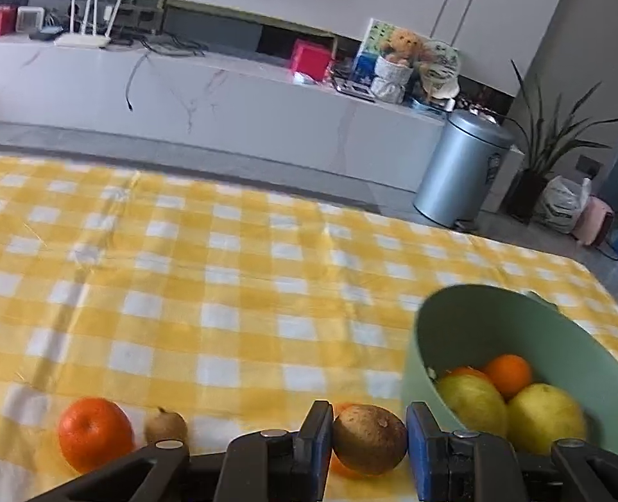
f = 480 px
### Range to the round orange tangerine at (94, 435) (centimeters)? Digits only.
21.2

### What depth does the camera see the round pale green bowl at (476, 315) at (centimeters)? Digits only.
35.4

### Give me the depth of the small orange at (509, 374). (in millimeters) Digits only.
331

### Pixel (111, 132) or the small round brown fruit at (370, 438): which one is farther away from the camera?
pixel (111, 132)

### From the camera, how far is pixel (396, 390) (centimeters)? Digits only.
34.4

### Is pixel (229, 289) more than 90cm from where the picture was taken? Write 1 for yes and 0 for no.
0

